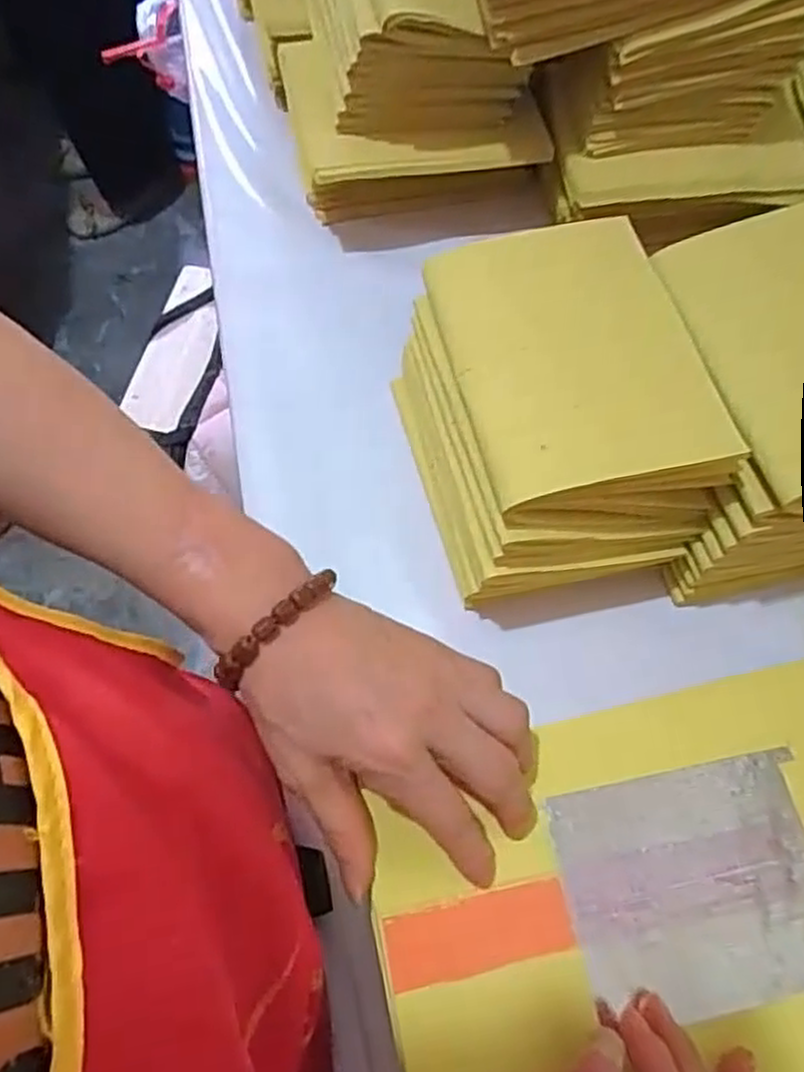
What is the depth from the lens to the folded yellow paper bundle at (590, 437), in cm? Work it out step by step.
Opposite edges: (506, 233), (619, 574)
Physical span across the line of sight ≈ 19.3 cm
Span in the image = √((619 − 506)² + (574 − 233)²) = 359 px
Focal length ≈ 770 px
Distance = focal length × physical span / span in the image = 770 × 19.3 / 359 = 41.4 cm
